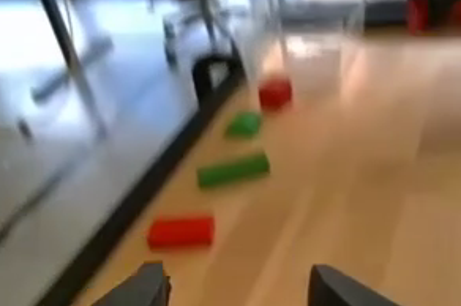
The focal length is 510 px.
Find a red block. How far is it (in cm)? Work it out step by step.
Location: (176, 232)
Edge pixels: (148, 234), (213, 230)
Apparent size = sqrt((213 - 148)**2 + (234 - 230)**2) = 65 px
Real size ~ 6.1 cm
Distance from the camera = focal length * real size / apparent size = 510 * 6.1 / 65 = 47.9 cm
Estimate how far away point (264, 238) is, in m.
0.46
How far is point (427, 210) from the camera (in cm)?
44.3
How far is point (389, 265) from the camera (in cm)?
40.7
